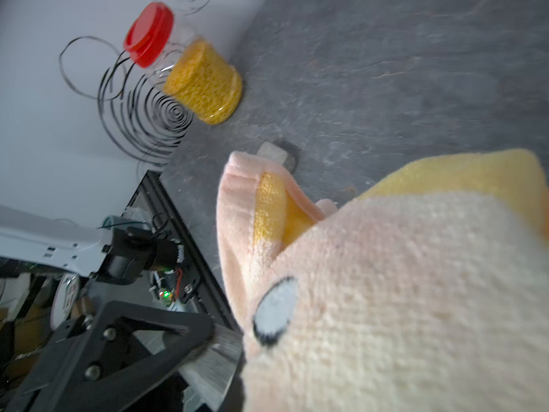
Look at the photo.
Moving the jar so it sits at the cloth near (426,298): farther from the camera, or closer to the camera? Closer
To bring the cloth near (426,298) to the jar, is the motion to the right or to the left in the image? Left
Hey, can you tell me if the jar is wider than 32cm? No
